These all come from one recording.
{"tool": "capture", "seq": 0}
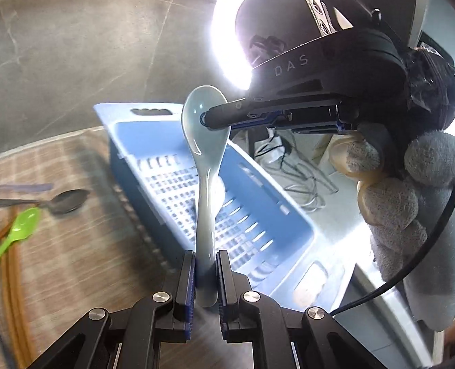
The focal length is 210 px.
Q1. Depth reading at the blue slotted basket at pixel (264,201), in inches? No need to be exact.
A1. 11

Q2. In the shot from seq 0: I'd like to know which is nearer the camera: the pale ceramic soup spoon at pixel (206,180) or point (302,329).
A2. point (302,329)

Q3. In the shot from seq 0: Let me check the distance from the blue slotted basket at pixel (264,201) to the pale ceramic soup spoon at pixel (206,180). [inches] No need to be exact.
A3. 6

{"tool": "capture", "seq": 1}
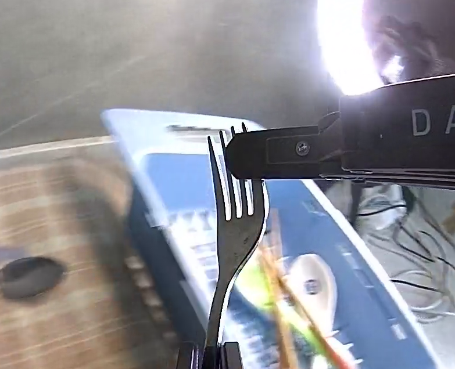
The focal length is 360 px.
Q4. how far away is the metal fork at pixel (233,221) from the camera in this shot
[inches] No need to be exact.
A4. 5

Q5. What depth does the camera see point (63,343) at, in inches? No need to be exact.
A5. 8

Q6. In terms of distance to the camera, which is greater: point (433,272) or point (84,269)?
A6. point (433,272)

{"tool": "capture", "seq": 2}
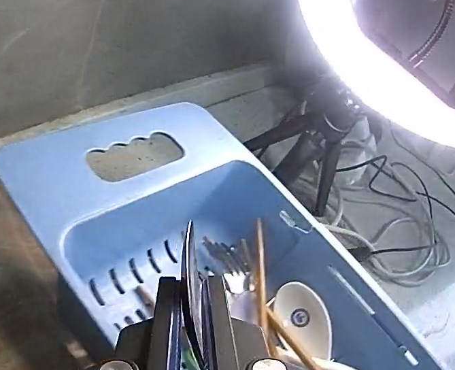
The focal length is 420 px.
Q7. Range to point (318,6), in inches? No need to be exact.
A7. 10

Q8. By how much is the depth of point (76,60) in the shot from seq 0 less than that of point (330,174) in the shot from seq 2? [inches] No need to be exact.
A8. 8

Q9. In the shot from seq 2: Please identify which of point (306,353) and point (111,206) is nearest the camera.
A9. point (111,206)

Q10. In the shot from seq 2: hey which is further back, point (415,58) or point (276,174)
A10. point (276,174)

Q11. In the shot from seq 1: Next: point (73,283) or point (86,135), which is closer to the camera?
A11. point (73,283)

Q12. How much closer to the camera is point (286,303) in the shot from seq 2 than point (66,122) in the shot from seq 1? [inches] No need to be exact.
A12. 3

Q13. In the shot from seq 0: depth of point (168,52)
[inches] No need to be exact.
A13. 14

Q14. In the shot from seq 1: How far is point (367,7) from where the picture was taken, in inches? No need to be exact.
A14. 11

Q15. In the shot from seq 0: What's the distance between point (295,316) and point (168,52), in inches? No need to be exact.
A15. 18

